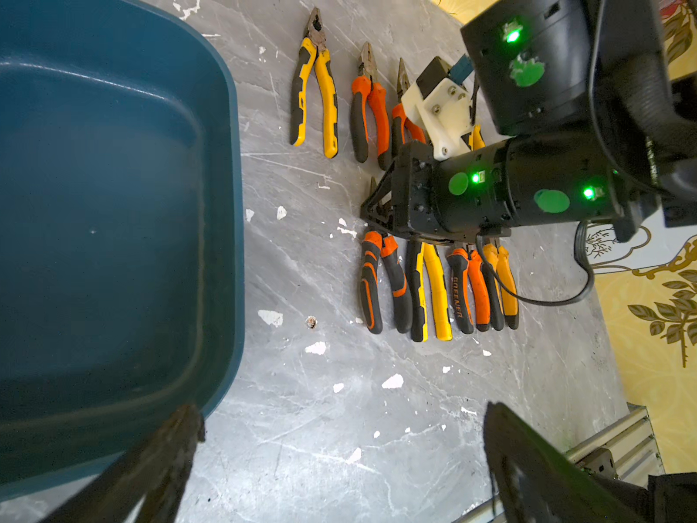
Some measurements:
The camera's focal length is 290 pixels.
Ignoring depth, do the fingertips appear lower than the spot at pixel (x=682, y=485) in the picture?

No.

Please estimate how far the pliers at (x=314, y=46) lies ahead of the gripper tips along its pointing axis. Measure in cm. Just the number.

32.3

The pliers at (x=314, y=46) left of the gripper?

Yes.

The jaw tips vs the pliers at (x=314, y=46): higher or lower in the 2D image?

Lower.

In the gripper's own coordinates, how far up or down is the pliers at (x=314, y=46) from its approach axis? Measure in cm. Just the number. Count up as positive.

13.3

